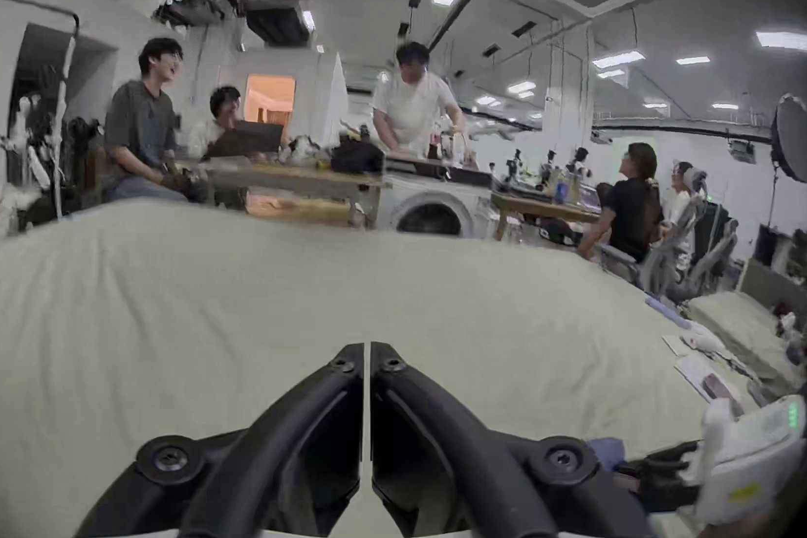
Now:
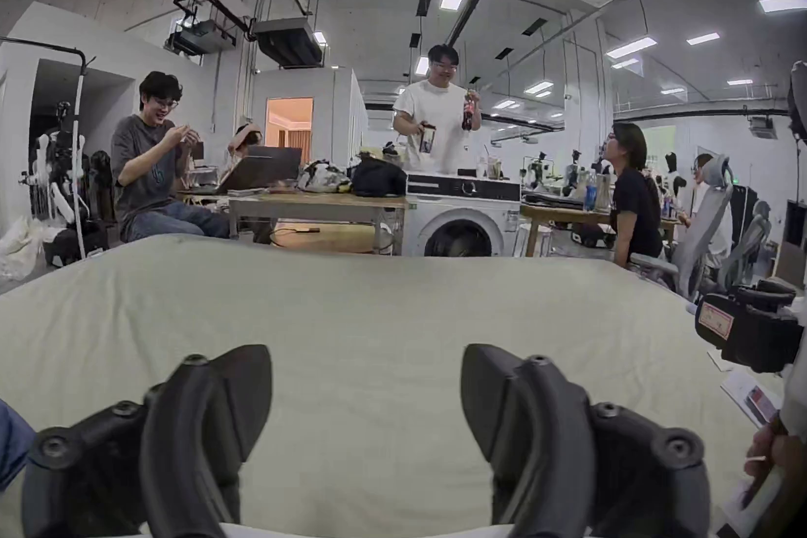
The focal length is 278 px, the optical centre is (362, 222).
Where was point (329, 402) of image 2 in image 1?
[313, 348]
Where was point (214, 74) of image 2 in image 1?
[199, 47]
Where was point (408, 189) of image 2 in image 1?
[385, 170]
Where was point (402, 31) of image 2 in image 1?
[391, 20]
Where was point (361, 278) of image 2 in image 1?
[339, 248]
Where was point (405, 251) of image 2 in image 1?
[378, 227]
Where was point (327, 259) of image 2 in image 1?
[306, 230]
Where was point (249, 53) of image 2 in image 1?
[236, 28]
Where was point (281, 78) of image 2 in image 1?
[266, 57]
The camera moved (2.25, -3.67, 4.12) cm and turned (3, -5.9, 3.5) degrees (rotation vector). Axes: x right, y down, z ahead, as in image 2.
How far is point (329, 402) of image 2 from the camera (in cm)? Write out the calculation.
Same point in image 1: (313, 348)
Lens distortion: too large to triangulate
Estimated depth ≈ 30.4 cm
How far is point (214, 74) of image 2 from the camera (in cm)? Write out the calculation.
Same point in image 1: (199, 47)
Lens distortion: too large to triangulate
Estimated depth ≈ 491.1 cm
